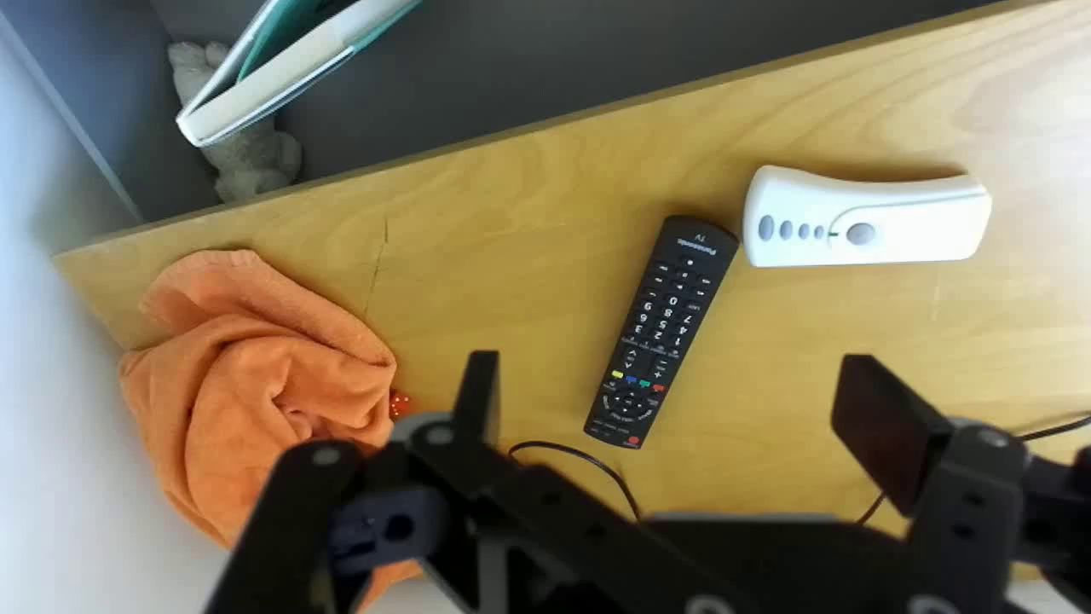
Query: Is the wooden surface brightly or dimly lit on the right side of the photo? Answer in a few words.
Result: Brightly lit.
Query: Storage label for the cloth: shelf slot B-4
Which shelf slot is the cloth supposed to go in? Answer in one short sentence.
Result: The cloth should go in shelf slot B-4.
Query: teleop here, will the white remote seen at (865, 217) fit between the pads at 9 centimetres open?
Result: yep
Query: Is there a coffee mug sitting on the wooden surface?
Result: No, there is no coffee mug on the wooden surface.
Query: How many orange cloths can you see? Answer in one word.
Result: One
